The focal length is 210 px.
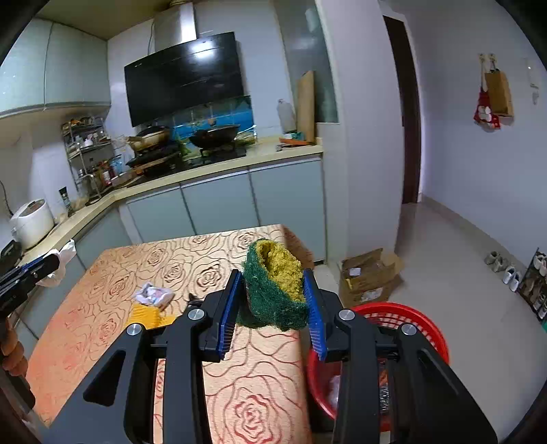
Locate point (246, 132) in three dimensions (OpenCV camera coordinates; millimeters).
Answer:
(-183, -672, 1428)

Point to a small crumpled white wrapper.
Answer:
[152,294]

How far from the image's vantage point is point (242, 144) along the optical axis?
140.8 centimetres

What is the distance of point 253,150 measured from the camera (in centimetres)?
117.5

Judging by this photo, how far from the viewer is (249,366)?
0.234 metres

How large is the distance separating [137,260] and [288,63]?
1505 millimetres

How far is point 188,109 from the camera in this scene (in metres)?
1.287

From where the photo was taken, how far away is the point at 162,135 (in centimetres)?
106.8

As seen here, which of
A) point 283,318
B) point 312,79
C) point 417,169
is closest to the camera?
point 283,318

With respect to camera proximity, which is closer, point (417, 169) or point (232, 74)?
point (232, 74)

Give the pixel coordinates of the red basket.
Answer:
(403, 321)

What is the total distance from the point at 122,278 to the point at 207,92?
49.77 inches

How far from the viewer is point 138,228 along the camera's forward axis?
1.062 m

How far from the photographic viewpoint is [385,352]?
0.061 metres

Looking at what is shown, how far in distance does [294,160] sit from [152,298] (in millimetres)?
906

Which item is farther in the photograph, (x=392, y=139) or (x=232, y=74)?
(x=232, y=74)

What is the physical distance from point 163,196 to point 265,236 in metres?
0.760

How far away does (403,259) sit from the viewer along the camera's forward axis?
49.36 inches

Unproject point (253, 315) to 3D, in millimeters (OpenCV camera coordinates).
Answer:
(-10, 51, 111)
